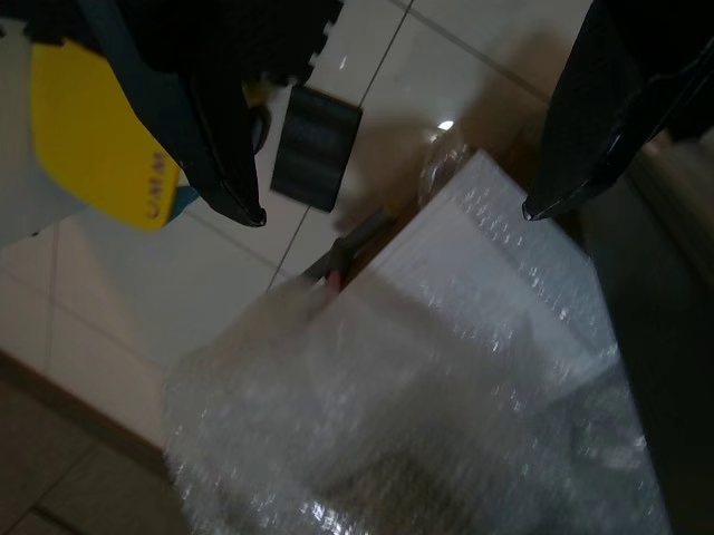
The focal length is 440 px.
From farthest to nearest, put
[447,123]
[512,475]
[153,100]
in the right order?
[447,123]
[512,475]
[153,100]

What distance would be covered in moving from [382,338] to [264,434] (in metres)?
0.15

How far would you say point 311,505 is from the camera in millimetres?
354

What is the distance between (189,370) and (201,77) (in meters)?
0.38

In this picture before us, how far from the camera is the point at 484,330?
42.3 centimetres

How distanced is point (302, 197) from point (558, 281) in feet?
1.93

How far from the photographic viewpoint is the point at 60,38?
0.51 meters

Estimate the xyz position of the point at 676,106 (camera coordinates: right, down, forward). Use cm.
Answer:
(5.1, -2.7, 6.9)

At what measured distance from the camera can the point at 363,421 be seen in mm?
394

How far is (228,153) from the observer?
84mm

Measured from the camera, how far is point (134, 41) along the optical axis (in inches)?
2.45

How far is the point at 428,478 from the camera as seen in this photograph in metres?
0.36

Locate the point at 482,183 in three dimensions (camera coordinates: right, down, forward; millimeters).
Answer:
(119, -90, 418)

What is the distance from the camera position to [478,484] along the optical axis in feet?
1.17

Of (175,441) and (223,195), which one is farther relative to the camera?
(175,441)

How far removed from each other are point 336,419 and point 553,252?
0.816ft

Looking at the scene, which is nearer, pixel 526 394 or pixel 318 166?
pixel 526 394

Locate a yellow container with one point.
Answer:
(95,134)
